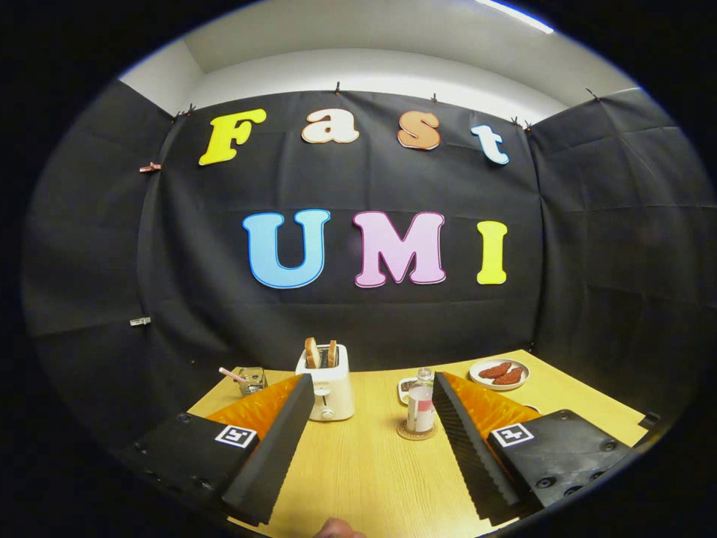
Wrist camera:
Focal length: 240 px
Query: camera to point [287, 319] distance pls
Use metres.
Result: 0.825 m
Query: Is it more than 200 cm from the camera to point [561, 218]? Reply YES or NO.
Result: NO
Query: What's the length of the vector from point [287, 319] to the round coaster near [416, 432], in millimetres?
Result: 599 mm
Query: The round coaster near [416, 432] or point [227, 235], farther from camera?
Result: Point [227, 235]
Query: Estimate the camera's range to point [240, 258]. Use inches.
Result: 31.8 in
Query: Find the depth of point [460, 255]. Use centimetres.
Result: 91.4 cm
